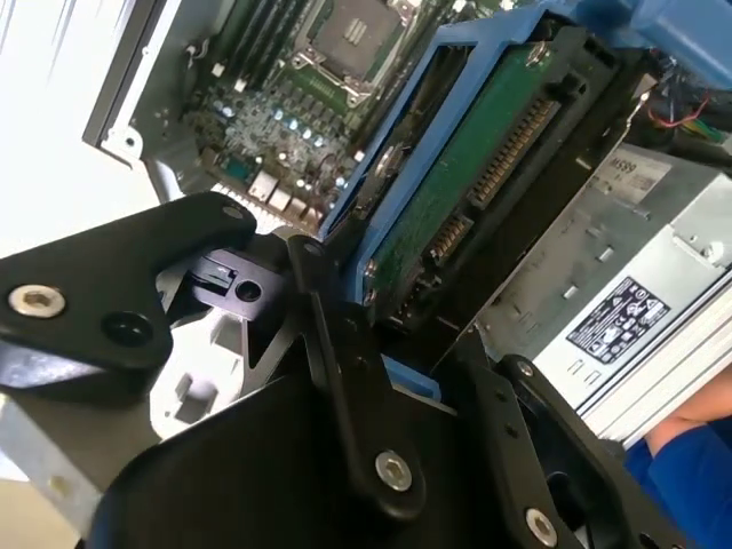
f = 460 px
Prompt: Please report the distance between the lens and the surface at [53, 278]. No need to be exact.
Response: Somewhere near 3 inches.

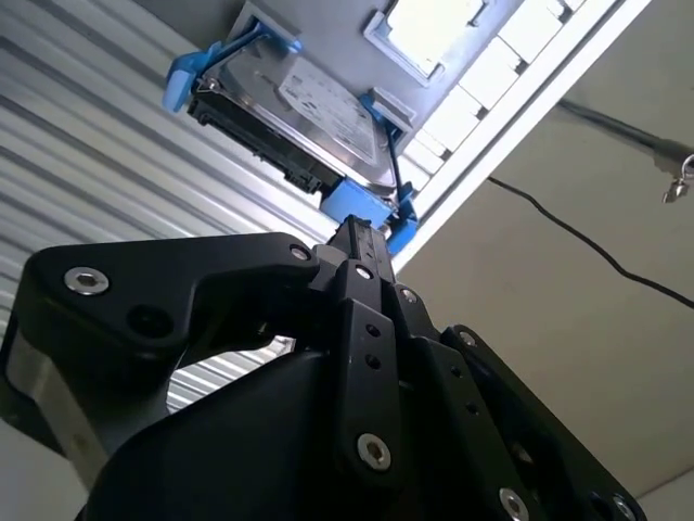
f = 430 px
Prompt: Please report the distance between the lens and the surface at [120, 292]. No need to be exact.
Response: Somewhere near 3 inches.

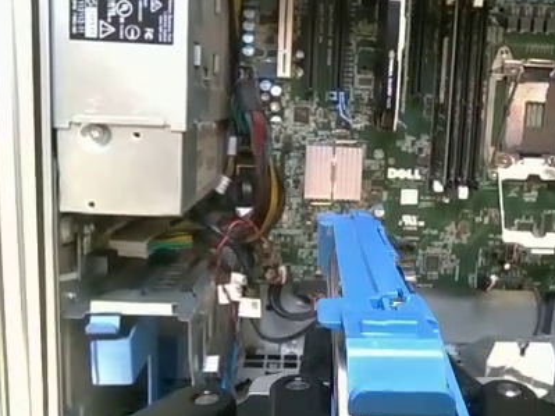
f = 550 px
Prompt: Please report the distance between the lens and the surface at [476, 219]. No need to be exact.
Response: Somewhere near 17 inches.

